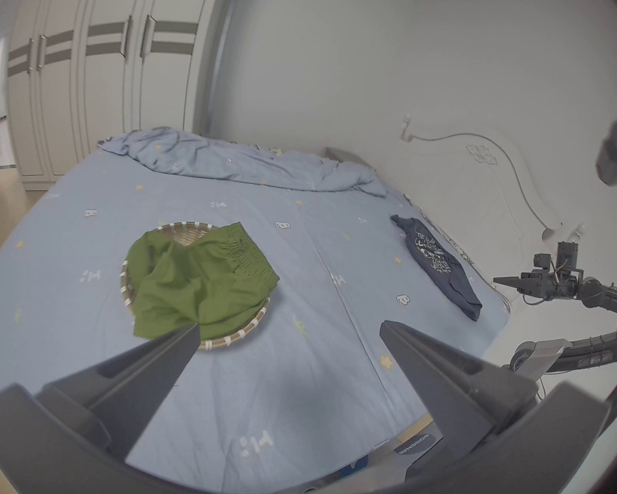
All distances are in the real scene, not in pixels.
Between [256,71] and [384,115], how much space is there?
1.199 metres

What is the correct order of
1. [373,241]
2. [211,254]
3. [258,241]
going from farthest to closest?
[373,241] > [258,241] > [211,254]

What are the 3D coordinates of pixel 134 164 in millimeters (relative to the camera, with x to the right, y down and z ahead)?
(-732, -341, 600)

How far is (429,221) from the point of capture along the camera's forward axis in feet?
4.131

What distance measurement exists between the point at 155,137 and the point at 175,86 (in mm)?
402

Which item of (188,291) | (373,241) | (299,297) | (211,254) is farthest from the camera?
(373,241)

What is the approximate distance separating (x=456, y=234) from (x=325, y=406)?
125.7 cm

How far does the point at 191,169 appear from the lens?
676mm

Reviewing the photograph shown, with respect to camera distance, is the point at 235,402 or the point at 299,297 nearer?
the point at 235,402

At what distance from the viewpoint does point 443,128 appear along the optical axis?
1.085m

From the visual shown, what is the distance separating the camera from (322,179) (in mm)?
980

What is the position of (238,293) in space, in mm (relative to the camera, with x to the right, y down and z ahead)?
(-113, 77, 306)

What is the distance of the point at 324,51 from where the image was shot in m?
1.198

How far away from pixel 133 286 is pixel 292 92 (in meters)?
1.798

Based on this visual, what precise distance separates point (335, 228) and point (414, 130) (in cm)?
123.6

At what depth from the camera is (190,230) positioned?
39.5 cm

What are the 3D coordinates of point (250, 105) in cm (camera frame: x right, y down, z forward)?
(-47.0, -118.4, 136.2)

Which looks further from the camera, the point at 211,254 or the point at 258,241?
the point at 258,241

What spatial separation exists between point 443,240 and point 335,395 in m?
1.138

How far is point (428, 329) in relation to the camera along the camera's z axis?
53.5 centimetres

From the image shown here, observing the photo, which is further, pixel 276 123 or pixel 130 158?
pixel 276 123

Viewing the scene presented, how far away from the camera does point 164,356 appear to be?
0.060 meters

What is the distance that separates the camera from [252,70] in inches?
45.70
